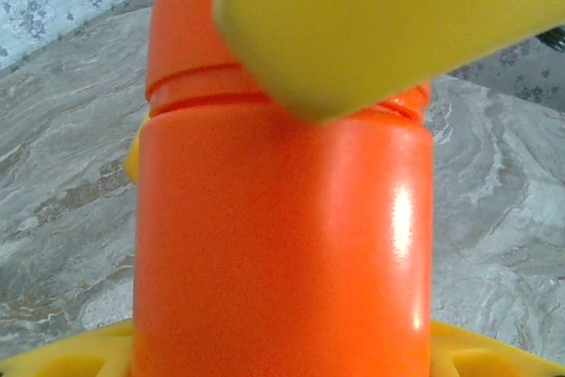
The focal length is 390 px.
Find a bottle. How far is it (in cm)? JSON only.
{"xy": [282, 282], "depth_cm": 5.2}
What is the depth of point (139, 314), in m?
0.061
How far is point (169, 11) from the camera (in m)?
0.059
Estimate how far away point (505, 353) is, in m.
0.067
